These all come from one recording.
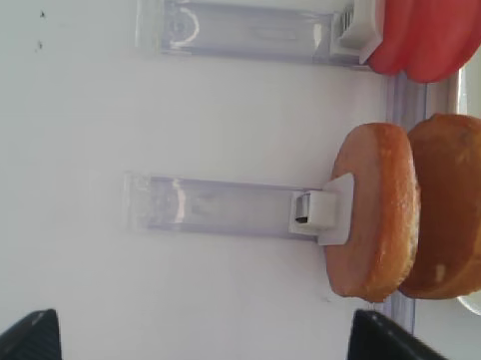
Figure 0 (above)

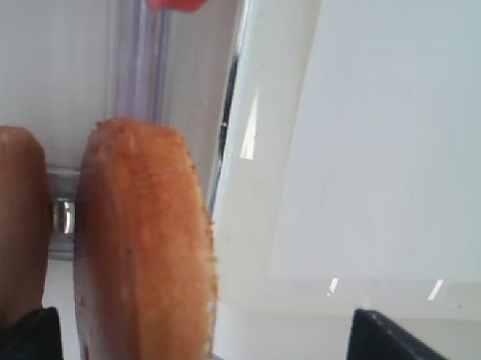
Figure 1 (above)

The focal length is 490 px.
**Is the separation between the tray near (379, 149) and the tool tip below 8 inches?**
Yes.

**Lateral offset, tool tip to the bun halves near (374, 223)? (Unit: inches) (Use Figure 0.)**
3.1 inches to the right.

